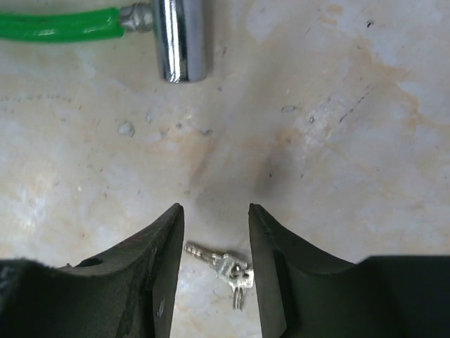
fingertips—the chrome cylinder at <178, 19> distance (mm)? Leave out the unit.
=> 91
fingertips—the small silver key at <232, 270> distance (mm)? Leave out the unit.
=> 55
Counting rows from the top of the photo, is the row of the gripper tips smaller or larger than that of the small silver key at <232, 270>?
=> smaller
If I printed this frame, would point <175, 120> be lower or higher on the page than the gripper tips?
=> higher
